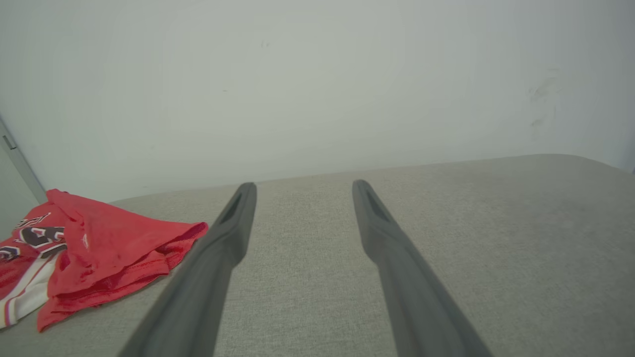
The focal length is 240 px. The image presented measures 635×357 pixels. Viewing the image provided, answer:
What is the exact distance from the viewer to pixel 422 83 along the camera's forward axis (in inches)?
23.80

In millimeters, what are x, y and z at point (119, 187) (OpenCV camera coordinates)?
(-531, 41, 636)

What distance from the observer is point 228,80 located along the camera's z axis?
1.826 feet

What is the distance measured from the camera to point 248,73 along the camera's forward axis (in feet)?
1.820

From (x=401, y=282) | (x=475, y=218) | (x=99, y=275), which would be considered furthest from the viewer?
(x=475, y=218)

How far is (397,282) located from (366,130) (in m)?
0.603

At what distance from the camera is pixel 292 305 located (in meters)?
0.232

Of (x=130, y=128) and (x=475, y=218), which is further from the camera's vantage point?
(x=130, y=128)

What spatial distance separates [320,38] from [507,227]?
500mm

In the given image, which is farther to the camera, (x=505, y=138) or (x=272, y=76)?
(x=505, y=138)

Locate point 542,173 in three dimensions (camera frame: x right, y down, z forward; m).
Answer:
(0.422, 0.002, 0.438)

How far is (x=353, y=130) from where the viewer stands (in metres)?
0.635

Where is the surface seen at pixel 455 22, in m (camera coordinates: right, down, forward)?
(0.325, -0.353, 0.556)

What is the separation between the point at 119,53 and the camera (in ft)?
1.666

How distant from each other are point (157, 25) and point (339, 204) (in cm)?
53.3

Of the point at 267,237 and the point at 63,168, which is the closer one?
the point at 267,237

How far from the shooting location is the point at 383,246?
0.236 ft

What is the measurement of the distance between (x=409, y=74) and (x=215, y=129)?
496 mm

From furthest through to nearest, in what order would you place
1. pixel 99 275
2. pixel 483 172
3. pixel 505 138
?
1. pixel 505 138
2. pixel 483 172
3. pixel 99 275

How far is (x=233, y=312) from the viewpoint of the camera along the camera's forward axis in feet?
0.749

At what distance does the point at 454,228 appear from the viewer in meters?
0.310

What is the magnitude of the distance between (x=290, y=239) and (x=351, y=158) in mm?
397

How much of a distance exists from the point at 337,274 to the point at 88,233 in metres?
0.302
